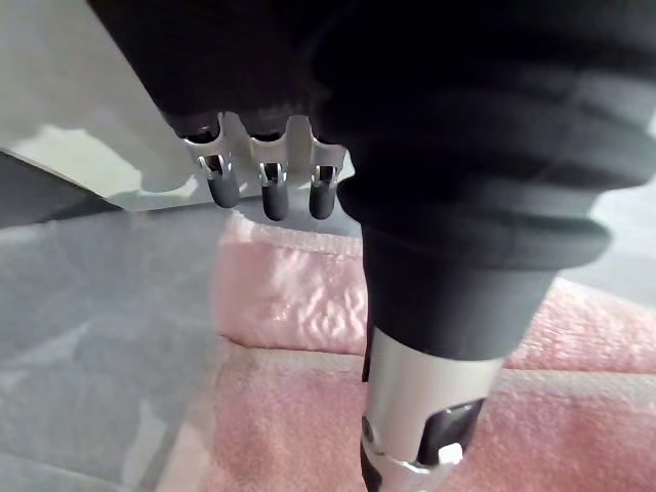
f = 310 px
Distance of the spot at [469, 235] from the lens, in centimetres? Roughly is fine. 5 cm.
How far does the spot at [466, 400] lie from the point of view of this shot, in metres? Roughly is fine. 0.07 m.
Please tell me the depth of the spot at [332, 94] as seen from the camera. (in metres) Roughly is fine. 0.06 m.
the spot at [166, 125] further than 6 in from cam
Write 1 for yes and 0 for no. 0
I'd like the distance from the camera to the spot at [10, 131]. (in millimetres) 105 mm.
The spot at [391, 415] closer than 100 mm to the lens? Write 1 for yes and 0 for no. 1
